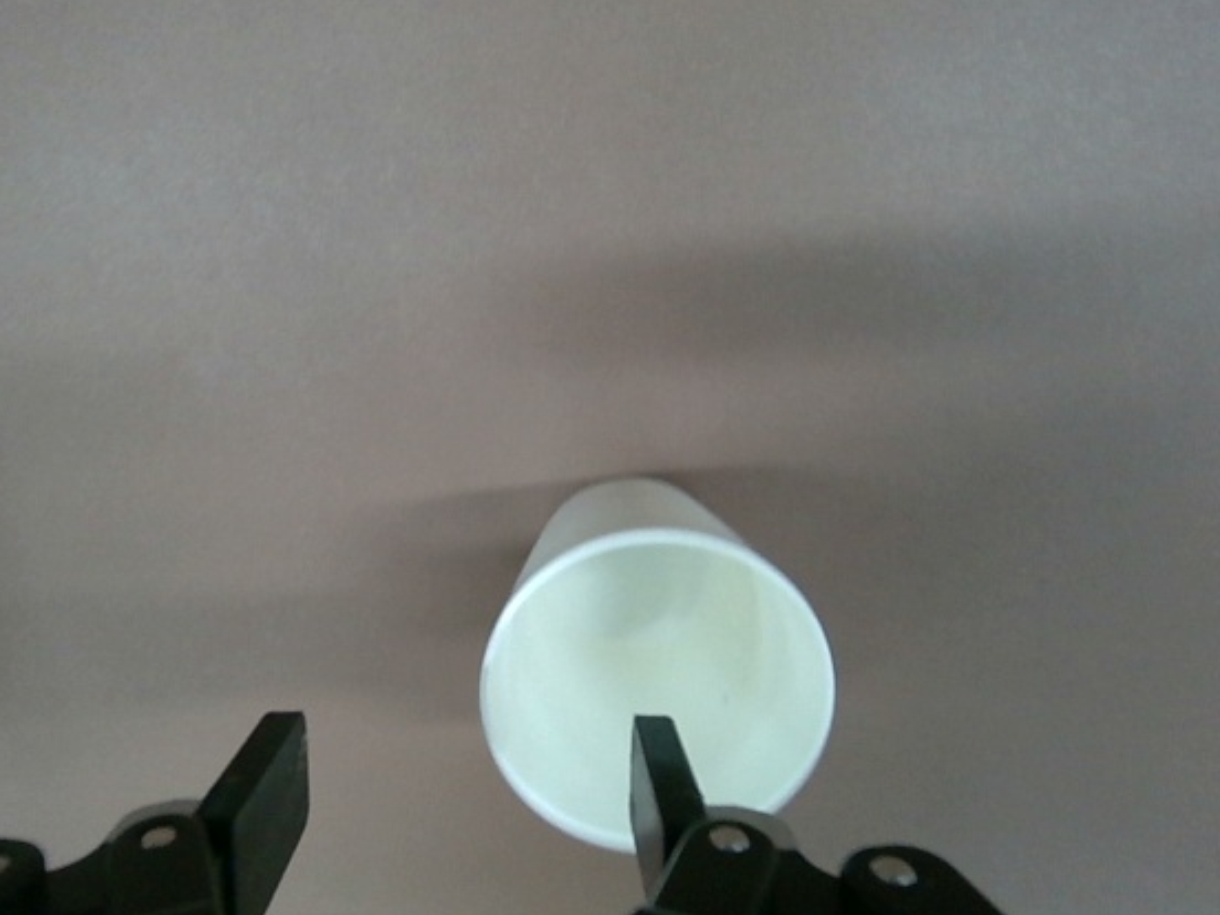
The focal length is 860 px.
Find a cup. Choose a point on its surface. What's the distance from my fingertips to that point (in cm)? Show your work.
Where the fingertips would meet: pixel (466, 784), depth ≈ 16.4 cm
Cup: pixel (642, 606), depth ≈ 26.8 cm
Ahead = object depth - fingertip depth = 26.8 - 16.4 = 10.4 cm
Right of the fingertips ≈ 4.8 cm
Down from the fingertips ≈ -1.7 cm
Straight-line distance = sqrt(ahead^2 + right^2 + down^2) = sqrt(10.4^2 + 4.8^2 + (-1.7)^2) = 11.6 cm
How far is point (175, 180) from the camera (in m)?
0.243
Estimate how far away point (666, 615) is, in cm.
26.8
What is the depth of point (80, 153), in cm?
24.2
